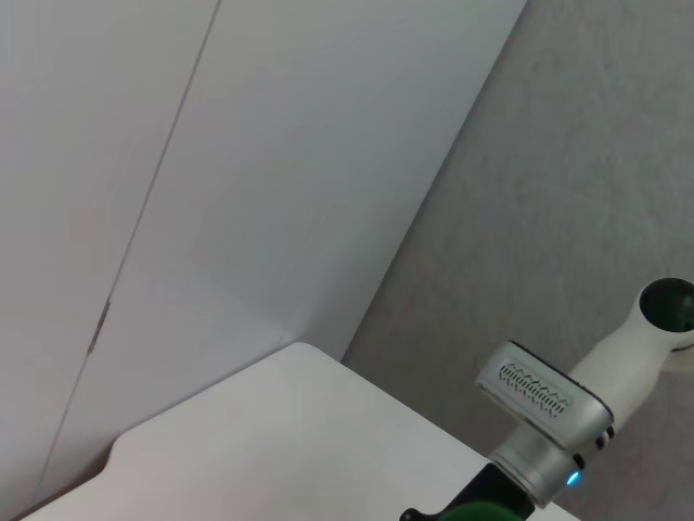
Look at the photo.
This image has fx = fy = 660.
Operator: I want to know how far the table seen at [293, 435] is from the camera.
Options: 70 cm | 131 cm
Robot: 70 cm
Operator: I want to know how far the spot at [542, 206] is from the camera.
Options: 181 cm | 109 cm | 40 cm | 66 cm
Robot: 109 cm
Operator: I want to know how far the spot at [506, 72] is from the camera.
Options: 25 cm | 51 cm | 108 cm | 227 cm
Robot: 108 cm
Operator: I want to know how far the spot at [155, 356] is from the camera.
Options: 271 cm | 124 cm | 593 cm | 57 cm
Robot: 57 cm
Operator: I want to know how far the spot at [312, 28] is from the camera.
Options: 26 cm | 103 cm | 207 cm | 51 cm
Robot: 51 cm
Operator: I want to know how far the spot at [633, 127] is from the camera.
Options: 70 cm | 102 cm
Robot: 102 cm
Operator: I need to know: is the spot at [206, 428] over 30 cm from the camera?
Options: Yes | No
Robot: Yes
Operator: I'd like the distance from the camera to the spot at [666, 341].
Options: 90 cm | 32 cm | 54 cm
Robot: 54 cm
